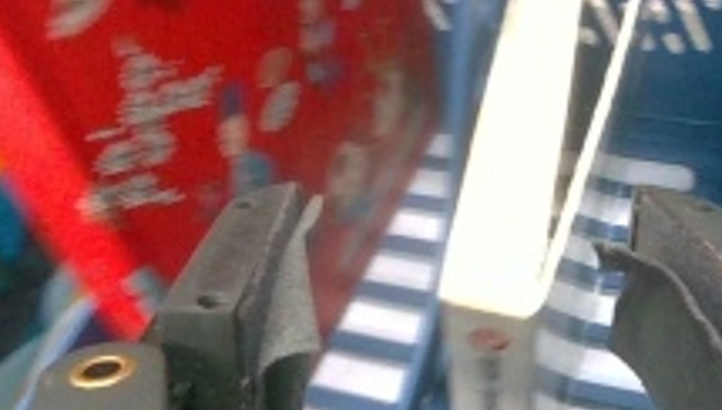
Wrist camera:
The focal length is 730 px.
- depth of the spot at pixel (68, 55): 13 centimeters
- d(the spot at pixel (68, 55), the spot at pixel (720, 72)): 24 centimeters
- the spot at pixel (78, 65) depth estimate: 13 centimeters
